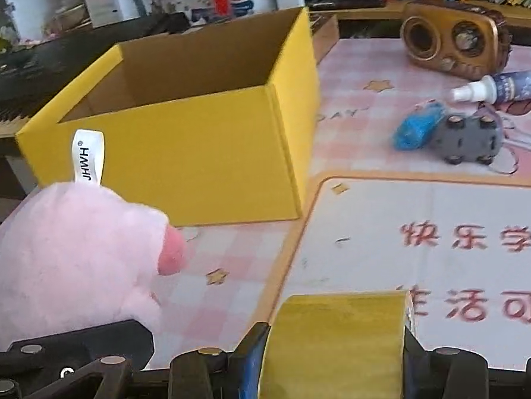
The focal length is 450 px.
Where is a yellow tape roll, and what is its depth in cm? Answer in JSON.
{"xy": [330, 374], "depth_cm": 10.1}
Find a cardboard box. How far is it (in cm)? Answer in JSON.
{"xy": [205, 116], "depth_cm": 29.8}
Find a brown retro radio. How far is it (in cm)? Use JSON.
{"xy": [459, 38], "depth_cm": 48.1}
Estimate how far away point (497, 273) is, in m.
0.294
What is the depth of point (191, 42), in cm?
46.8
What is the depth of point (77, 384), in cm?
7.6
